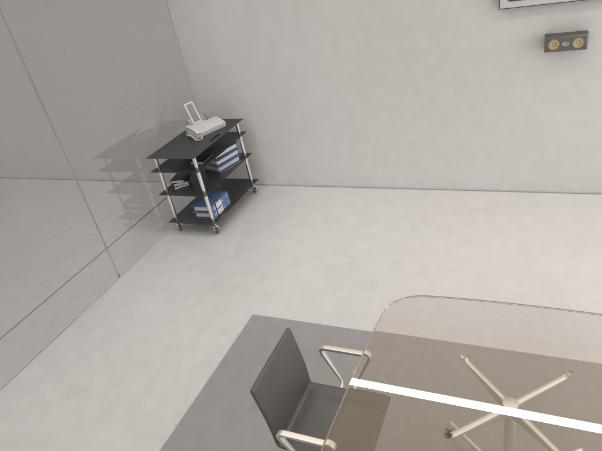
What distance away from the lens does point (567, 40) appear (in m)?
3.98

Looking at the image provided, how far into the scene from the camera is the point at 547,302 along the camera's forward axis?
3.60 metres

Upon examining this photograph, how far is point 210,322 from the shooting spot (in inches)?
161

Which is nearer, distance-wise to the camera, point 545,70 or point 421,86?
point 545,70

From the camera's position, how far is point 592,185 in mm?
4612

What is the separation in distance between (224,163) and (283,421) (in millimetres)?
3357

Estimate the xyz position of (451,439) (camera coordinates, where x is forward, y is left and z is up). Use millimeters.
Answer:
(2040, -590, -838)

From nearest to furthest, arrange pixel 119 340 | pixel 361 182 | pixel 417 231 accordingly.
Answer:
1. pixel 119 340
2. pixel 417 231
3. pixel 361 182

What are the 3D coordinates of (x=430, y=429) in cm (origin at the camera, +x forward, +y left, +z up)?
(209, -52, -82)

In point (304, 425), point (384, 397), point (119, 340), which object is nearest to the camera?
point (384, 397)

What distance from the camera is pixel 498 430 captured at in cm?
204

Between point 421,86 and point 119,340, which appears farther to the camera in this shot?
point 421,86

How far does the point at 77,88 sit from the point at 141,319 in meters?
1.98

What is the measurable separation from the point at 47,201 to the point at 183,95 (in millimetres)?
2020

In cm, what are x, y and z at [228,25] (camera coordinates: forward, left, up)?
(514, 71, 197)

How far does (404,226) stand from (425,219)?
22cm

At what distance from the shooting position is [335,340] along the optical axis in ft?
12.0

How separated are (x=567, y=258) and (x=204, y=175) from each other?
11.3 ft

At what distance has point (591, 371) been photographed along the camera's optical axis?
7.19 feet

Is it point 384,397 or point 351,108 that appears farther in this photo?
point 351,108

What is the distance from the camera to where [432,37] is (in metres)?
4.47

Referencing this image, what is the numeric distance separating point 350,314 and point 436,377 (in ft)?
5.14

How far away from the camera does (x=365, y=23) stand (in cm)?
462
